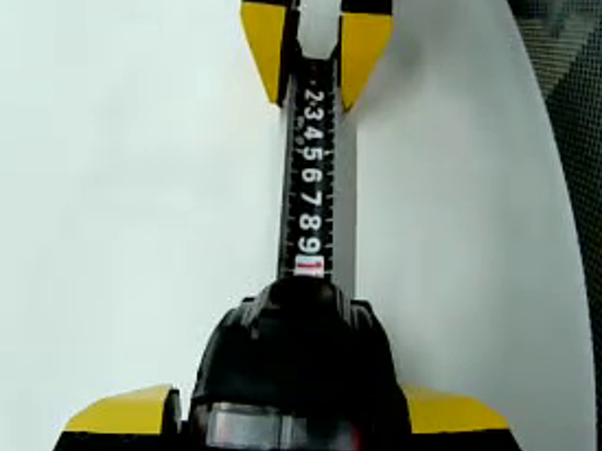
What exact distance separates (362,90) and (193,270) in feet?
0.379

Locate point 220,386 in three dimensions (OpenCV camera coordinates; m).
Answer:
(-0.016, 0.033, 0.091)

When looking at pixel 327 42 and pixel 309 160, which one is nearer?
pixel 309 160

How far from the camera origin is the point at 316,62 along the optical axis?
0.709ft

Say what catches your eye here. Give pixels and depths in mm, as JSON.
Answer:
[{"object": "blade", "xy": [309, 189], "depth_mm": 191}]

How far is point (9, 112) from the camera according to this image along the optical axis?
22.9cm

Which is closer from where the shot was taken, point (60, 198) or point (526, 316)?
point (526, 316)

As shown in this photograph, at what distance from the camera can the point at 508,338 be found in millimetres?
164

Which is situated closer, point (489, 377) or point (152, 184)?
point (489, 377)

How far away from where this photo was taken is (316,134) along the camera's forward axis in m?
0.202

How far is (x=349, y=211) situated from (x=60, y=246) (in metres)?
0.129

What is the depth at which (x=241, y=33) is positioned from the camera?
24.1 centimetres

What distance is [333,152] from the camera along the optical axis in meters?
0.198

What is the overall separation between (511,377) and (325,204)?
101 millimetres

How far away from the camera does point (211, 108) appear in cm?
21.9

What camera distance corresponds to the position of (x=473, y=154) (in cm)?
19.9

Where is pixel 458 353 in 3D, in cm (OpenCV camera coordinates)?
(5.8, 4.9, 16.4)

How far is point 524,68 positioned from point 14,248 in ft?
0.902
